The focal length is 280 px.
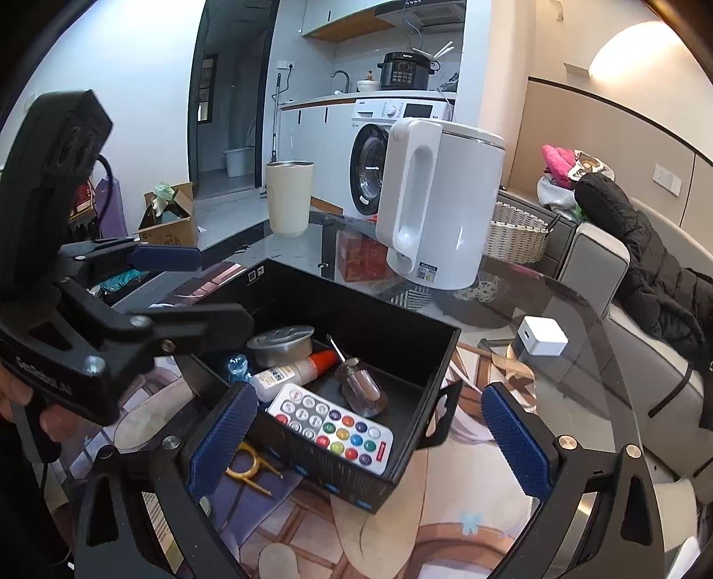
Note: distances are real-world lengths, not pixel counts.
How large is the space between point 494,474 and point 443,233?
27.6cm

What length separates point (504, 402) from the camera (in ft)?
0.294

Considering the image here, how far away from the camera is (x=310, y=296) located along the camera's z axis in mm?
226

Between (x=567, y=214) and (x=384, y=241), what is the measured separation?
1012 millimetres

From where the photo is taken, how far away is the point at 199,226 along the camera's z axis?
5.187 ft

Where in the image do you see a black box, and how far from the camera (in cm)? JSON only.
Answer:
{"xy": [356, 311], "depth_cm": 21.1}

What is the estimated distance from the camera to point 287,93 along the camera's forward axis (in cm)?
181.6

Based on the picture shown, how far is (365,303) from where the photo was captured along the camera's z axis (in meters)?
0.204

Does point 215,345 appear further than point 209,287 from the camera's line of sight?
No

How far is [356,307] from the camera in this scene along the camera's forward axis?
20.9 centimetres

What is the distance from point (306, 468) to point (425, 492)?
0.272ft

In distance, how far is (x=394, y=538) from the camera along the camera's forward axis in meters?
0.123

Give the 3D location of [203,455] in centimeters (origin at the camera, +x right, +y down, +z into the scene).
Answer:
(-5.0, 4.4, 6.2)

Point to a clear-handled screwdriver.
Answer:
[361,389]

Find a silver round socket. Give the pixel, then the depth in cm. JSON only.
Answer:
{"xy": [280, 345], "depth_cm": 19.2}

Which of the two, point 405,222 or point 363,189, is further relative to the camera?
point 363,189

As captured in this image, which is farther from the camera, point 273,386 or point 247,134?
point 247,134

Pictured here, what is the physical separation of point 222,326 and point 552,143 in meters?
1.629

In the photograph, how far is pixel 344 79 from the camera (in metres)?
1.793

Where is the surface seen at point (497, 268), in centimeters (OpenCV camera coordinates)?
(23.0, -7.2, 45.4)
